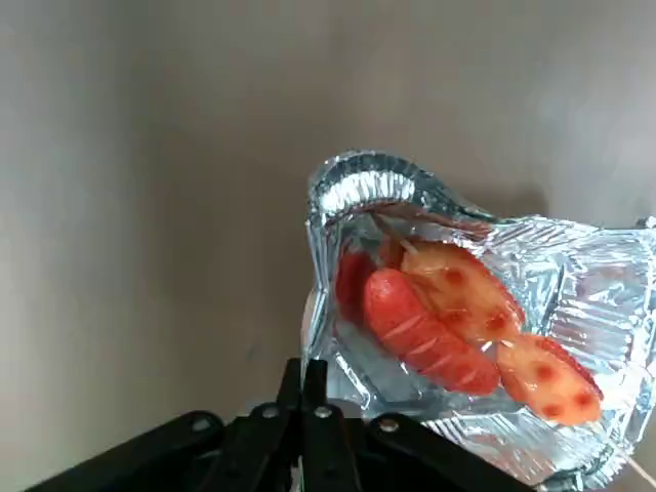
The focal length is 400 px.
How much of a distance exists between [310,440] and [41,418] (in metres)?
0.268

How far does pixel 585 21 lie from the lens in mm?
212

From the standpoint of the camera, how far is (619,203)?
0.259 metres

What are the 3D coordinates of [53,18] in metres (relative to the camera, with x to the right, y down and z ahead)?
(-0.129, -0.109, 0.184)

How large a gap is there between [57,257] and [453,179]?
236 mm

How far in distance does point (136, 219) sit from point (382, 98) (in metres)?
0.153

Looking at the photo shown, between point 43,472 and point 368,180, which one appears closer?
point 368,180

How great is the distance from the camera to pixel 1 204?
21.3cm

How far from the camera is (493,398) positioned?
0.604 feet

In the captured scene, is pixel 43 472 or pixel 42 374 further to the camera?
pixel 43 472

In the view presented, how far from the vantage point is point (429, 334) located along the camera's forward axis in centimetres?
16.6

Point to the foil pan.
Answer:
[575, 296]

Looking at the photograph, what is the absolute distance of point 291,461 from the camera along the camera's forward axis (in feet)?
0.388

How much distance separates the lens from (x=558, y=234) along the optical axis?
0.621 feet

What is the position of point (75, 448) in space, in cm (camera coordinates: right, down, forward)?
(-18.2, 14.1, 28.2)

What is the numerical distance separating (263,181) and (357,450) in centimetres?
16.9

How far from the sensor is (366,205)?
6.20 inches

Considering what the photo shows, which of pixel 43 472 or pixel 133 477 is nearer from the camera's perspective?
pixel 133 477
